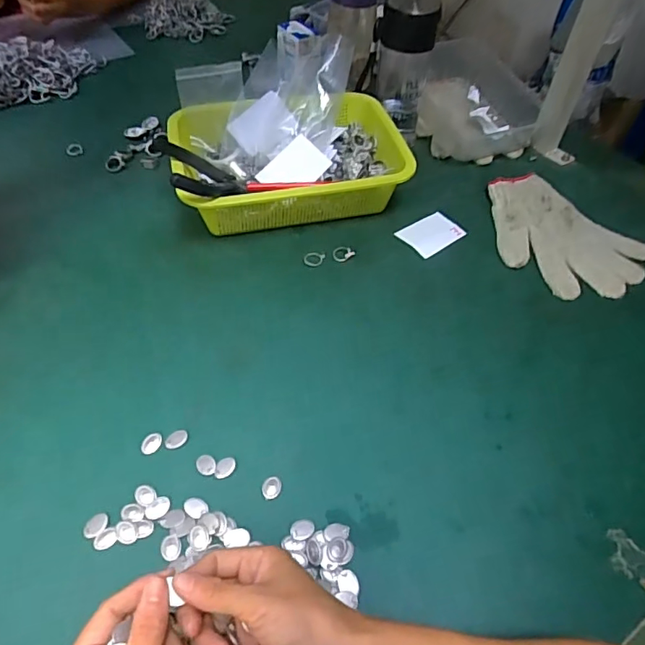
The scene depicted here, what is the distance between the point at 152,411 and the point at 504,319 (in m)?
0.374

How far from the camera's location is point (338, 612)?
0.980 ft

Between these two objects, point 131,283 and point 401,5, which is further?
point 401,5

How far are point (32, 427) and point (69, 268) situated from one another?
194 mm

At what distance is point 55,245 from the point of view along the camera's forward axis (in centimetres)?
58.9

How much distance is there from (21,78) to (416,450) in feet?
2.594

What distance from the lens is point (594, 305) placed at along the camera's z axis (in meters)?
0.584

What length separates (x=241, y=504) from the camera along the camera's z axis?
41.1cm

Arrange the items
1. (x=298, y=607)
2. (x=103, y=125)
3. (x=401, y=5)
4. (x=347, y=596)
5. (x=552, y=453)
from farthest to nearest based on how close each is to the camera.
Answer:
(x=103, y=125)
(x=401, y=5)
(x=552, y=453)
(x=347, y=596)
(x=298, y=607)

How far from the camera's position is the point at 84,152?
2.319 ft

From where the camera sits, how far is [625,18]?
65.0cm

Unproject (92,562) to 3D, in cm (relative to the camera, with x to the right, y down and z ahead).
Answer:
(-17.0, 17.8, 38.2)

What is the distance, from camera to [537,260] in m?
0.613

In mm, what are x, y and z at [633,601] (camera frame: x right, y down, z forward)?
(228, 204, 378)

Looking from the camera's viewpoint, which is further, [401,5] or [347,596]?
[401,5]

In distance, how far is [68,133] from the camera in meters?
0.734

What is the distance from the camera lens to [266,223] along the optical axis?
605mm

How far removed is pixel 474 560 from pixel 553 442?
131 mm

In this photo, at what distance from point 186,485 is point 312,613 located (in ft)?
0.563

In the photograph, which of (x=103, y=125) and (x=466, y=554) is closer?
(x=466, y=554)

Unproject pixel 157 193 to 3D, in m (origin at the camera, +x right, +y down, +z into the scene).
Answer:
(-0.209, -0.163, 0.653)

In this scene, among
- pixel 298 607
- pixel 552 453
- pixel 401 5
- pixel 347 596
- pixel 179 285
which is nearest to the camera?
pixel 298 607

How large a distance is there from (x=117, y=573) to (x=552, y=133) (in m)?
0.768
